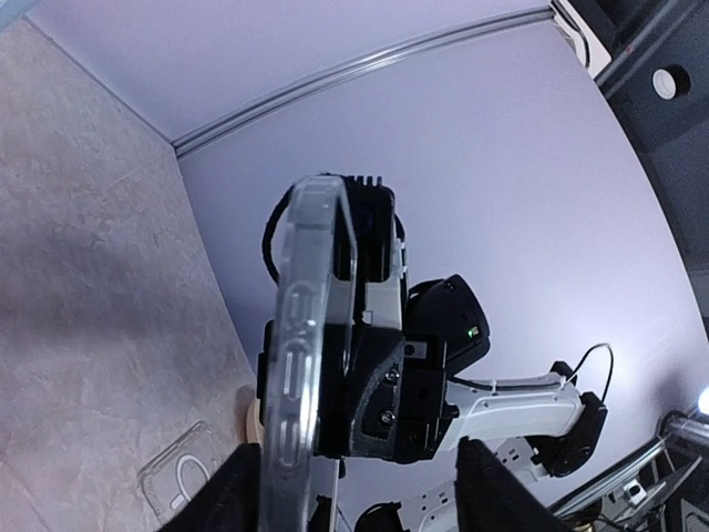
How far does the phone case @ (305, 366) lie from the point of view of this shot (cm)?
7.8 cm.
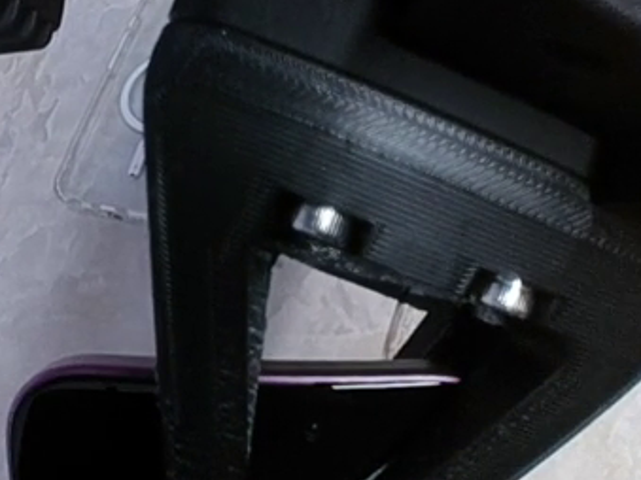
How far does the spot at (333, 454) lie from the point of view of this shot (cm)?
8.2 cm.
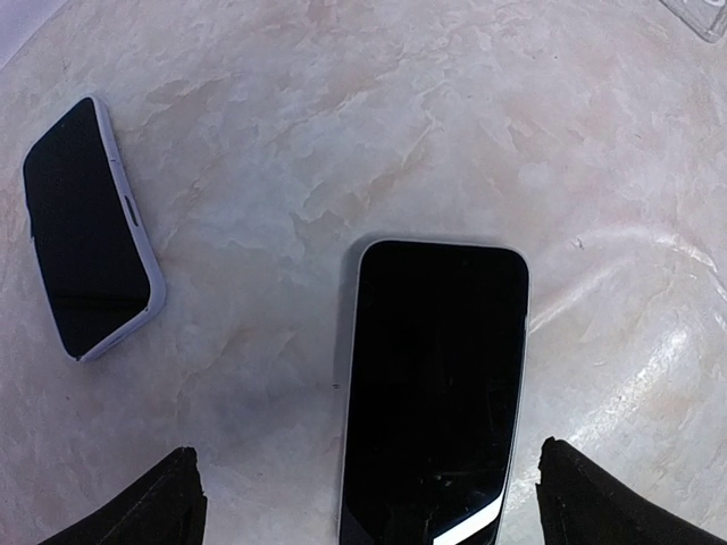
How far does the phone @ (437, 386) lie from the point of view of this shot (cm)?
15.5 cm.
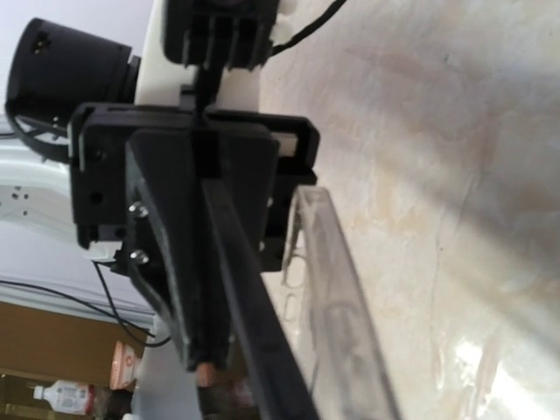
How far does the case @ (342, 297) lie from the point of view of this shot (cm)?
9.2 cm.
